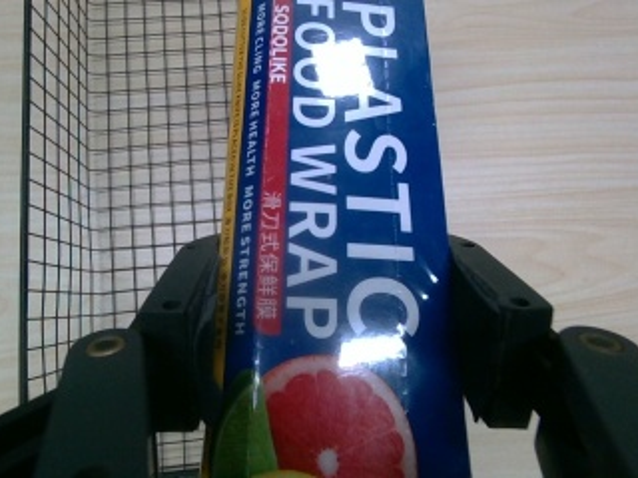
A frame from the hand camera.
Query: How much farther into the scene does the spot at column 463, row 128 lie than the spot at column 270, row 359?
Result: about 225 millimeters
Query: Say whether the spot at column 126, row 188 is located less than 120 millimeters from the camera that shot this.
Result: no
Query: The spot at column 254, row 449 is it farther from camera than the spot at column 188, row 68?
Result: no
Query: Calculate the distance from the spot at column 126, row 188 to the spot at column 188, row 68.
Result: about 90 millimeters
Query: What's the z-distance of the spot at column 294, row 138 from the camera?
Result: about 90 millimeters
